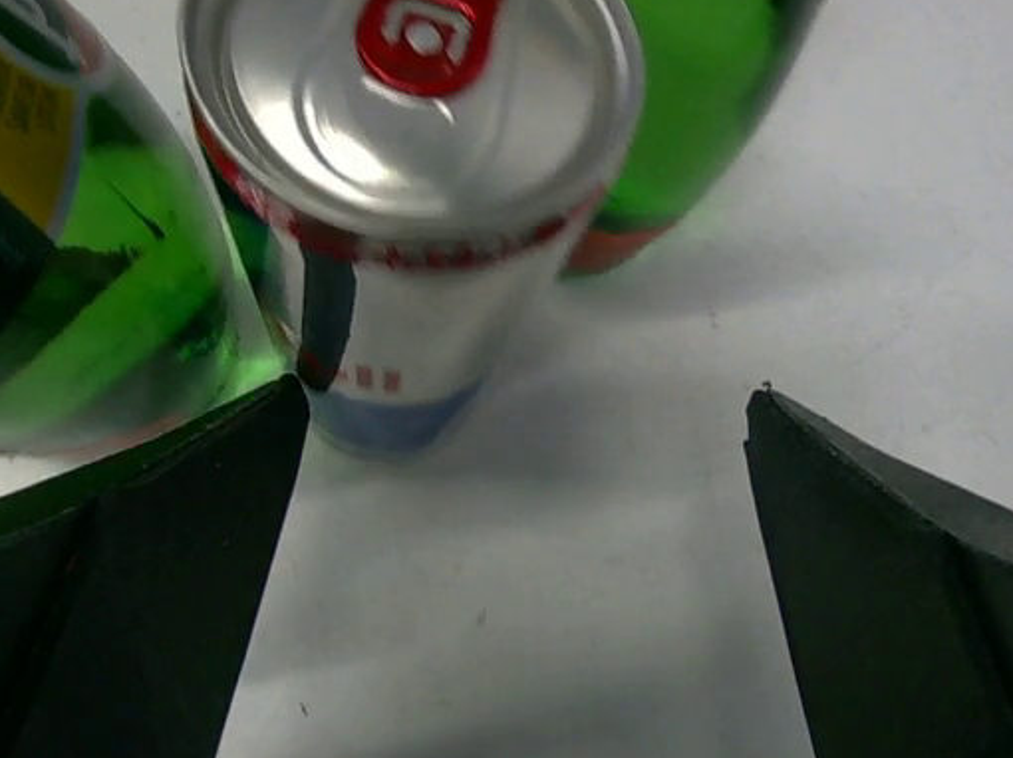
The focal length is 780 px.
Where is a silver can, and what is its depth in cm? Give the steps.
Pixel: (412, 62)
Edges: (228, 211), (641, 63)
Size in the image = √((641 - 228)² + (211 - 63)²) = 439 px
True size ≈ 5.3 cm
Depth = focal length · true size / size in the image = 780 · 5.3 / 439 = 9.4 cm
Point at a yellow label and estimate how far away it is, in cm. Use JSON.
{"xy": [6, 122], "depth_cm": 9.0}
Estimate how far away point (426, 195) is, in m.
0.085
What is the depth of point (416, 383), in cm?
13.2
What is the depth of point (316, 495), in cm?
19.3
